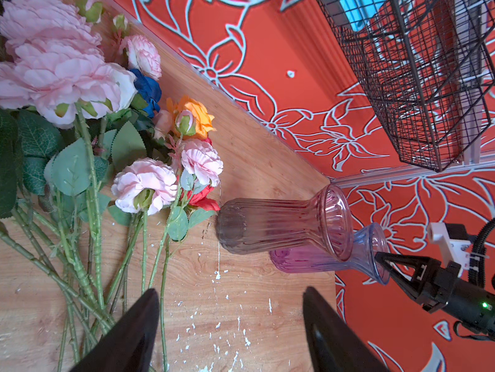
Question: Counting everything to the gripper's left as seen by the camera, is the pink bloom at (149, 173) one of the things counted?
Answer: yes

Question: If someone looks at a mirrored copy of this photo, which side, left or right, should they search for the pink bloom at (149, 173)?
Answer: right

